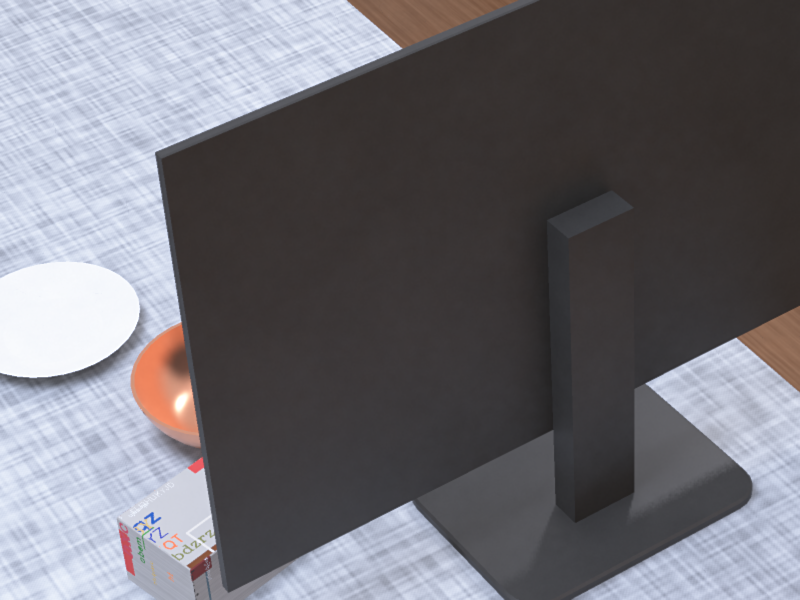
Q1. By how much does the camera's distance to the plate near (63, 318) exceed its distance to the monitor near (490, 284)? Reply in plain English.
A1. Looks like 38 cm.

Q2. By how much does the camera's distance to the point at (9, 389) exceed its distance to the point at (356, 509)? Reply in plain English.
A2. Looks like 28 cm.

Q3. By how much does the camera's distance to the point at (469, 510) exceed its distance to the point at (285, 266)? Reply in plain English.
A3. Looks like 29 cm.

Q4. By how much does the camera's distance to the point at (259, 98) exceed its distance to the point at (132, 433)? Reply in plain English.
A4. Looks like 34 cm.

Q5. Give the depth of the point at (706, 108) relative to the camera. Reply in plain English.
A5. It's about 171 cm away.

